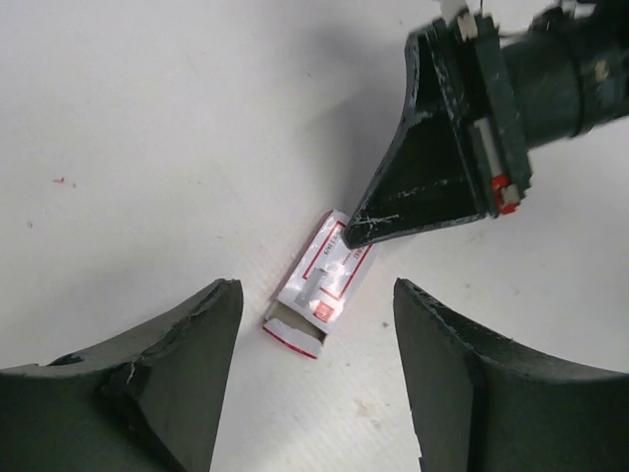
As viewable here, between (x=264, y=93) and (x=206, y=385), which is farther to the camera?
(x=264, y=93)

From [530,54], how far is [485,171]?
0.06m

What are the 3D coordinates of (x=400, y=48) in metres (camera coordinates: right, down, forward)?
(0.067, -0.146, 0.303)

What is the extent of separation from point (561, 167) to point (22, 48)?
1.294 feet

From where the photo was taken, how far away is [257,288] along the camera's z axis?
0.23 m

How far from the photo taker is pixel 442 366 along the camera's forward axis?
9.0 centimetres

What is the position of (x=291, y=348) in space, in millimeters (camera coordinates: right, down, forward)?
(-13, 66, 230)

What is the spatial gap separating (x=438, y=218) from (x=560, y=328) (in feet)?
0.53

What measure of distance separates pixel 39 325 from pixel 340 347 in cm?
16.3

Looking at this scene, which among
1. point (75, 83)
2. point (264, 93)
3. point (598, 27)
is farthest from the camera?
point (264, 93)

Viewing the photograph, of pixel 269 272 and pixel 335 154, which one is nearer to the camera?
pixel 269 272

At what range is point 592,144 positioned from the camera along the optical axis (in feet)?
1.14

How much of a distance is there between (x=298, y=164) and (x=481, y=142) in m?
0.12

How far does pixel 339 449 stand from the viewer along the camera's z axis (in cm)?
22.6

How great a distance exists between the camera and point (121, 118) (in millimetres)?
229

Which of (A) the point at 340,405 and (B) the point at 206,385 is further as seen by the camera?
(A) the point at 340,405

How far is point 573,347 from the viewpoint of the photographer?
0.961ft

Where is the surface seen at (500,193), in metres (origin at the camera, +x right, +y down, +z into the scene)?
(0.090, -0.021, 0.189)

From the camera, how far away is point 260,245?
0.780 ft

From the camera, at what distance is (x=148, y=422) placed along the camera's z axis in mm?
72

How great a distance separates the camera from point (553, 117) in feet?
0.60

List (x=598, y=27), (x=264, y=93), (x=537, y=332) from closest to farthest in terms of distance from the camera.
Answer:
(x=598, y=27), (x=264, y=93), (x=537, y=332)

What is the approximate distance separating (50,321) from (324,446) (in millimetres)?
163
